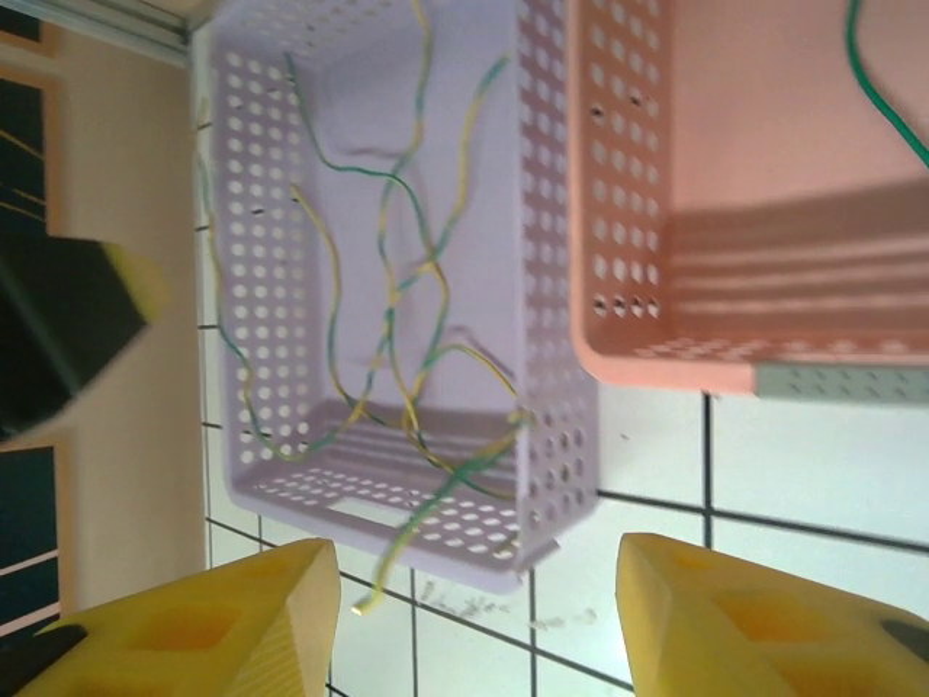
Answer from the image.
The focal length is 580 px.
<question>the depth at the pink basket at <624, 174>? Report lengths in cm. A rough figure will do.</question>
<answer>24</answer>
<question>Based on this wrist cam shot, is the pink basket at <624, 174> left of where the TCP is now? Write 1 for yes and 0 for no.</question>
<answer>0</answer>
<question>In the wrist camera image, does the gripper need to move up or down to point straight at the pink basket at <624, 174>?</question>
<answer>up</answer>
